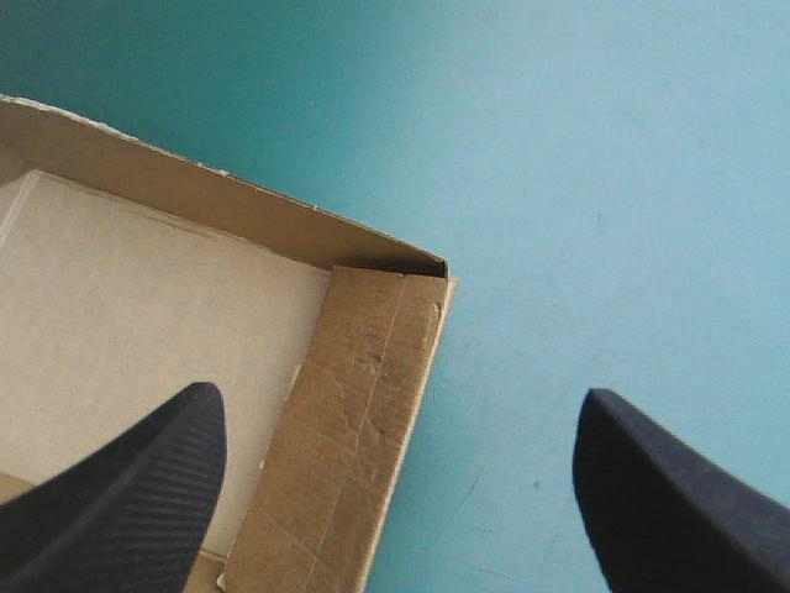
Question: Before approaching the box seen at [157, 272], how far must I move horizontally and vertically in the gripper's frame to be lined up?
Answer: left 13.9 centimeters, down 5.4 centimeters

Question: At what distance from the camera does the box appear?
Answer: ~35.4 centimeters

